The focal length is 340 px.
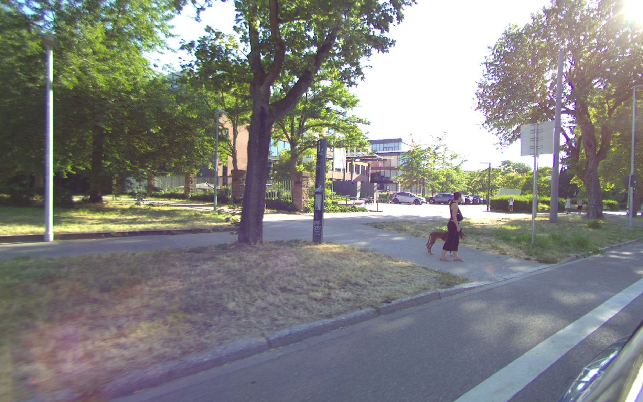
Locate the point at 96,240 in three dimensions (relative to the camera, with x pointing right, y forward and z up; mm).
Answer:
(-5536, 8382, -931)

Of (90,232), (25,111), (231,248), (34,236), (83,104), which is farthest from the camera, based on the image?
(25,111)

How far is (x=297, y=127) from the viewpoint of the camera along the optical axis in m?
21.4

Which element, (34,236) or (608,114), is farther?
(608,114)

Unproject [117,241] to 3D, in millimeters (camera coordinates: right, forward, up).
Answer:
(-5020, 8402, -957)

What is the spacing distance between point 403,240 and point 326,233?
2.43 meters

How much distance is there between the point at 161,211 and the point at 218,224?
445cm

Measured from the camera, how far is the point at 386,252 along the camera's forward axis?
834 cm

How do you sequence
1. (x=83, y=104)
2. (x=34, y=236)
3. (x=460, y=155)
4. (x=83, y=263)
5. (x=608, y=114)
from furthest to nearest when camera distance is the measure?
(x=460, y=155)
(x=608, y=114)
(x=83, y=104)
(x=34, y=236)
(x=83, y=263)

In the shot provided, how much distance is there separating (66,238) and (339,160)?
75.3 feet

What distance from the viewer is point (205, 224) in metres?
11.1

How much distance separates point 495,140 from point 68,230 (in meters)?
29.0

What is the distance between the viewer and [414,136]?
4881 centimetres

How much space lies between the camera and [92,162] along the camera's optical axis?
54.7ft

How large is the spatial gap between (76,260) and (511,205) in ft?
107

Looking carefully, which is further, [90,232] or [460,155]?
[460,155]

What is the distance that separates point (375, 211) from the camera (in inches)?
861

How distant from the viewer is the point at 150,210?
14462 millimetres

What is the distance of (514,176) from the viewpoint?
2628 inches

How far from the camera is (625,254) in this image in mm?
10394

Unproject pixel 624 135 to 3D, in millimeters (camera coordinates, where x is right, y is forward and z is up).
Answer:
(26417, 29822, 5517)

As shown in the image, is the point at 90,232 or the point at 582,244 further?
the point at 582,244

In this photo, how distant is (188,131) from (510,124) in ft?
95.6
